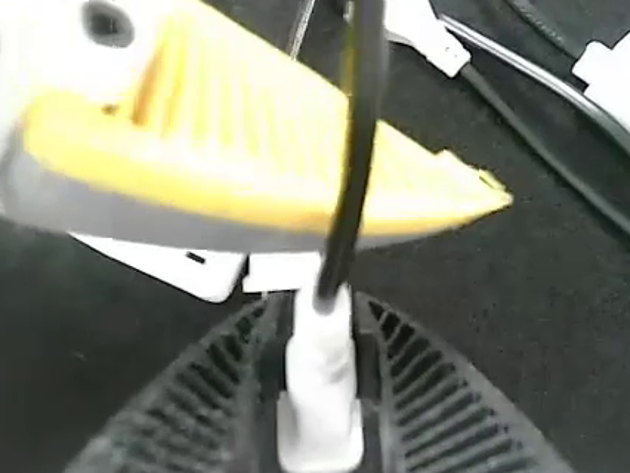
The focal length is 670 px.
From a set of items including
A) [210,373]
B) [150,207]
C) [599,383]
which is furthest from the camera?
[599,383]

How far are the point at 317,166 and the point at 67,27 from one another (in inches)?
1.25

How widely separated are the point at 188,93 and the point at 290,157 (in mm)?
14

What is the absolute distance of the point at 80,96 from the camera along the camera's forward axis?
0.07 m

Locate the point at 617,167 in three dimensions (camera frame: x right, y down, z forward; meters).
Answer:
(0.096, -0.022, 0.208)

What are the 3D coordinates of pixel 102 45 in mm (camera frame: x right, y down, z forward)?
(-22, -20, 70)

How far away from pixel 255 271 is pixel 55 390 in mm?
66

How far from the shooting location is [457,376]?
4.07 inches

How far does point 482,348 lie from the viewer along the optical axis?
199 mm

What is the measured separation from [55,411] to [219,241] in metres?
0.14

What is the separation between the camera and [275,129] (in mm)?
83

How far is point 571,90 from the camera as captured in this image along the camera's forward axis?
206mm

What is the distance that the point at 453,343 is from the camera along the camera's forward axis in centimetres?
20.0

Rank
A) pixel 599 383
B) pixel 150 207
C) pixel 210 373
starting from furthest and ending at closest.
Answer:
pixel 599 383, pixel 210 373, pixel 150 207

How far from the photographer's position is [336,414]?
0.12 metres

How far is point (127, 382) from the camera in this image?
0.20 m

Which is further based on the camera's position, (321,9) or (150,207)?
(321,9)

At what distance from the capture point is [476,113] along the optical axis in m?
0.21

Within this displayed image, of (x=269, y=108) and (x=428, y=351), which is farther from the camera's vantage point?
(x=428, y=351)

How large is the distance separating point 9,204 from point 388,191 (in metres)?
0.04

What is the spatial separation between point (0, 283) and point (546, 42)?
0.609ft

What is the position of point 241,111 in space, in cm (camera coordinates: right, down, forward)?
(-0.9, -1.5, 8.1)

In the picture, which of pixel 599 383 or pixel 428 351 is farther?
pixel 599 383
